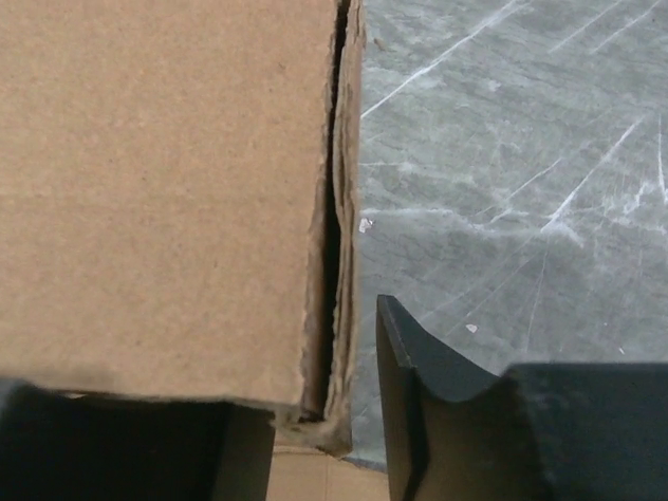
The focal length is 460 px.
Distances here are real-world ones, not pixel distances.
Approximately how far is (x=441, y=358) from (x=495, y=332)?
15.2 centimetres

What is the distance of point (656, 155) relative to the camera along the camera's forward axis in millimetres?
259

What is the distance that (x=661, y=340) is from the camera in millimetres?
225

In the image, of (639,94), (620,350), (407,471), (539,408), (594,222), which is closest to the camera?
(539,408)

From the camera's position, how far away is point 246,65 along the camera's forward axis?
57 mm

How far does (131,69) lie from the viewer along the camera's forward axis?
57mm

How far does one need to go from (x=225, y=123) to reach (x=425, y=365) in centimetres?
5.7

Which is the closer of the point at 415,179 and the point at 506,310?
the point at 506,310

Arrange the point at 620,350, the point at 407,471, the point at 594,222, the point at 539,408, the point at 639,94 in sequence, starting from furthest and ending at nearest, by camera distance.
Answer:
the point at 639,94 → the point at 594,222 → the point at 620,350 → the point at 407,471 → the point at 539,408

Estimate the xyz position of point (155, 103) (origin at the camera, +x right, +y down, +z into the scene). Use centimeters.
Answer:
(-2.1, -1.8, 5.5)

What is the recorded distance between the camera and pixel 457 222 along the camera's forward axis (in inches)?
9.71

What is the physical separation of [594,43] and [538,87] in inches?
2.13

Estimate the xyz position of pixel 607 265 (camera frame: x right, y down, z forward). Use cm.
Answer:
(14.6, 0.8, 23.8)

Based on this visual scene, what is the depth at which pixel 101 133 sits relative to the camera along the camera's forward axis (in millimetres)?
53

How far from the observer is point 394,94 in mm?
274

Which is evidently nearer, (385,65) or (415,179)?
(415,179)

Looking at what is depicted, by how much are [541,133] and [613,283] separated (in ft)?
0.310

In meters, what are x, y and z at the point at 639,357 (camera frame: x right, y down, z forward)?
(0.153, 0.054, 0.222)

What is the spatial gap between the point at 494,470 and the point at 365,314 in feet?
0.621

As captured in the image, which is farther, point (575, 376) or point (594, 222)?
point (594, 222)

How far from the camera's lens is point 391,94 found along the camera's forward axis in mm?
274

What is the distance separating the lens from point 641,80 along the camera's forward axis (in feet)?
0.905

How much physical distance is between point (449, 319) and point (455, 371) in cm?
15.2
